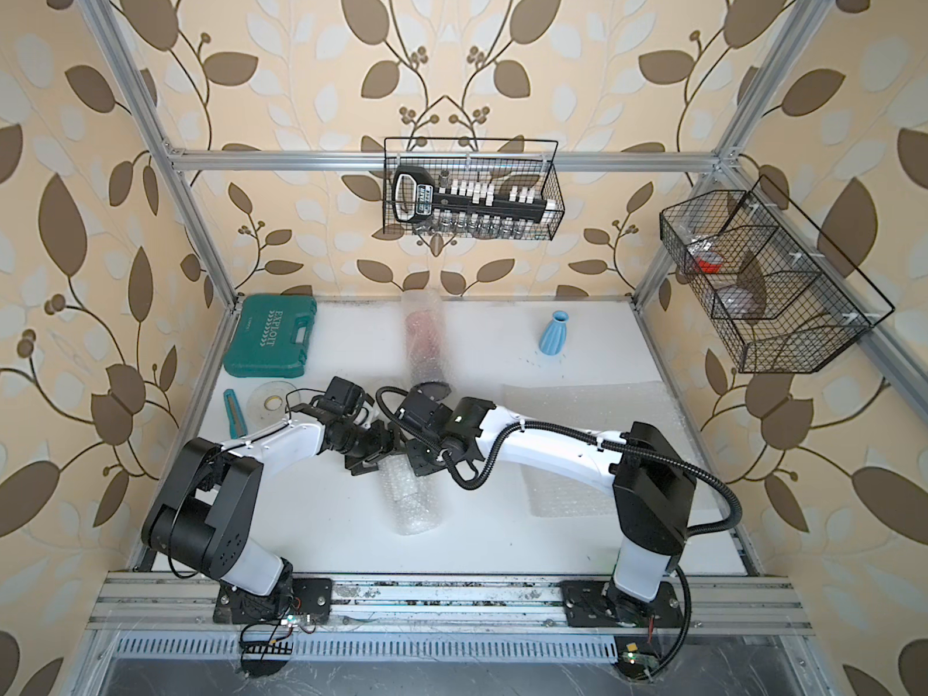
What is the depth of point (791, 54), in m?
0.759
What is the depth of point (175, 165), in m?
0.937
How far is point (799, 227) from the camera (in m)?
0.764
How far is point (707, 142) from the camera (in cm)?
91.2
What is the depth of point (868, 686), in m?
0.645
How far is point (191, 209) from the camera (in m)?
1.024
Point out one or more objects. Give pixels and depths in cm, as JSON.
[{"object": "aluminium frame rail base", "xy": [383, 635], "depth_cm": 72.6}, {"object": "green plastic tool case", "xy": [270, 335], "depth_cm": 108.3}, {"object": "red item in basket", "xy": [702, 266], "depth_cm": 82.9}, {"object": "black socket tool set", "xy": [460, 206], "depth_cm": 86.2}, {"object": "bubble wrapped red vase", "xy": [425, 316], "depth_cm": 105.9}]
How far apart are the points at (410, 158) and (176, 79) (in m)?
0.473
